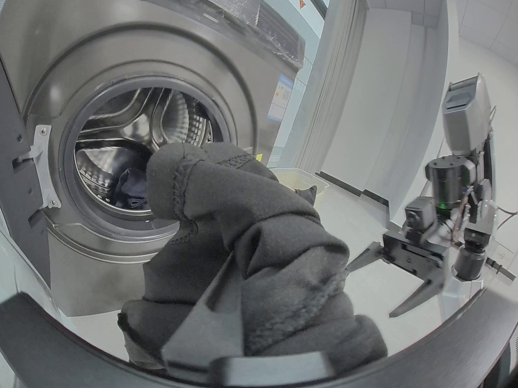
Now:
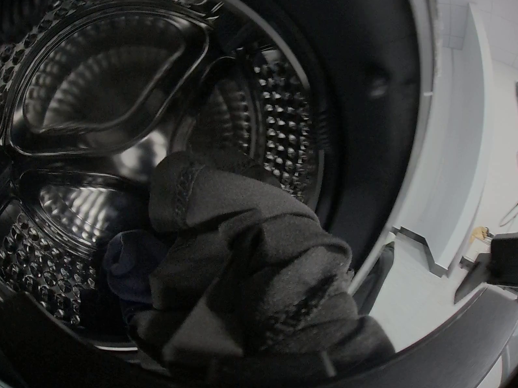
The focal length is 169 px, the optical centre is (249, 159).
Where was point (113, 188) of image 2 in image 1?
[120, 145]
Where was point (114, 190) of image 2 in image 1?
[120, 147]
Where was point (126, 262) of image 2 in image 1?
[130, 179]
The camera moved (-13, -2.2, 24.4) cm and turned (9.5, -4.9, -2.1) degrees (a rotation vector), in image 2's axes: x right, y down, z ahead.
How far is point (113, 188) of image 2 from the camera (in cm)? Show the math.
In image 1: (120, 145)
Lens distortion: too large to triangulate
Depth by eye ≈ 23.2 cm
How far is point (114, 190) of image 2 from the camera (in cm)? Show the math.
In image 1: (120, 147)
Lens distortion: too large to triangulate
Depth by eye ≈ 23.2 cm
